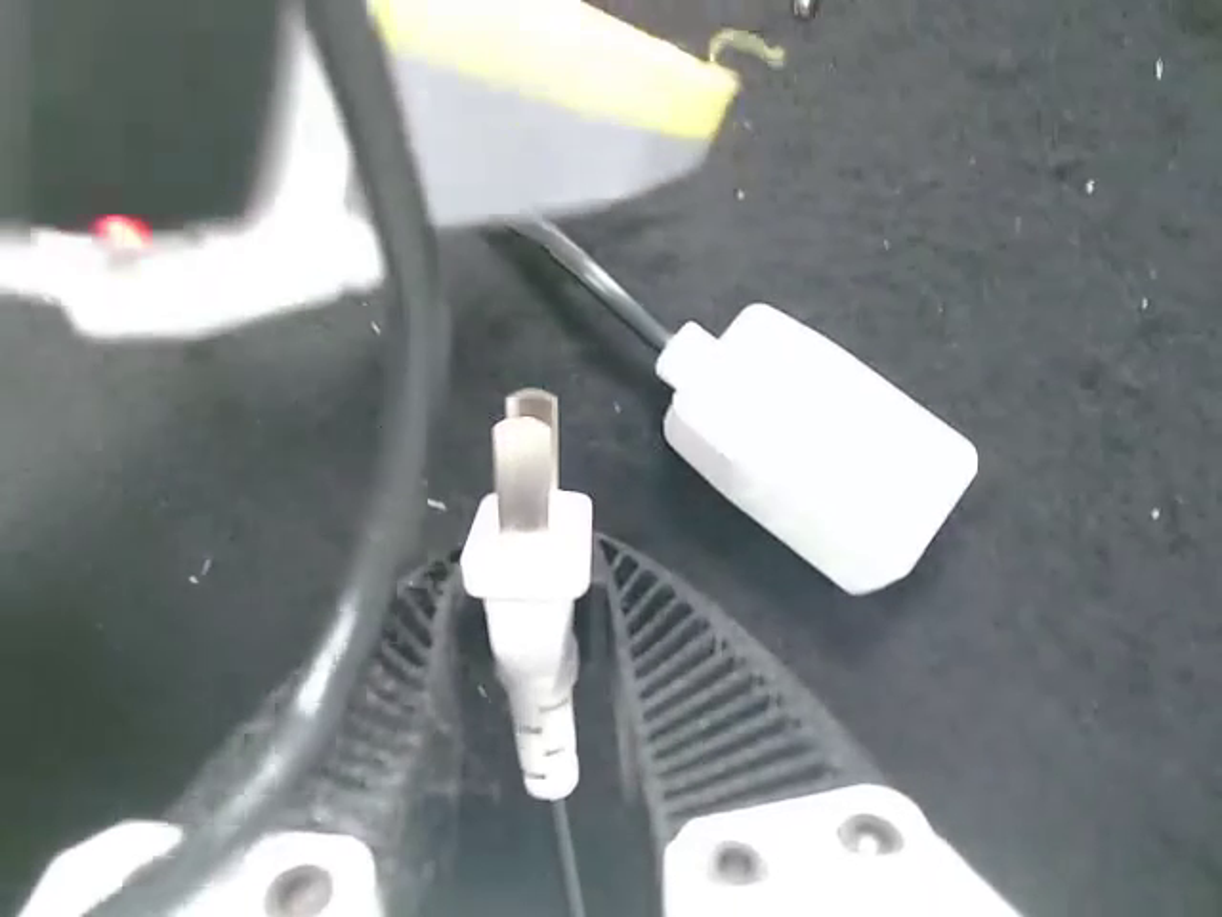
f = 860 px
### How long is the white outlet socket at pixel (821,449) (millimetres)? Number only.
56

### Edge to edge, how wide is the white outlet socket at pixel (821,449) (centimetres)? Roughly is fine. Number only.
3

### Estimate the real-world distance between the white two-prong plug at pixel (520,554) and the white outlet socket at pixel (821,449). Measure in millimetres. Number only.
61

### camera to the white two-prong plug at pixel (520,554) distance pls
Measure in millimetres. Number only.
108

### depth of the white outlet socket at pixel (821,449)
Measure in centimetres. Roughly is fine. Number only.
14

